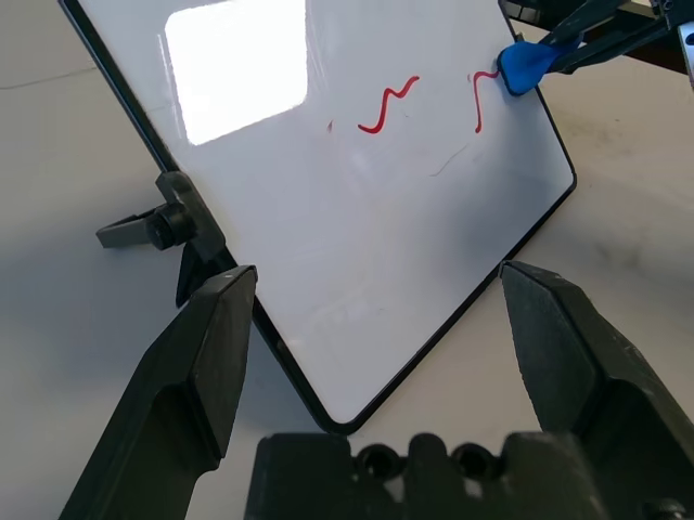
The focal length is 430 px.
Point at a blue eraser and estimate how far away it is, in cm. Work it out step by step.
Position in the image: (524, 62)
Edge pixels: (522, 41), (548, 68)
Size in pixels = sqrt((548 - 522)**2 + (68 - 41)**2) = 37 px
Real size ~ 1.6 cm
Distance = focal length * real size / size in pixels = 430 * 1.6 / 37 = 18.6 cm
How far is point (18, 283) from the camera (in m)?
0.145
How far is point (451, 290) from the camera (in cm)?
14.4
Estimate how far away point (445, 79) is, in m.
0.160
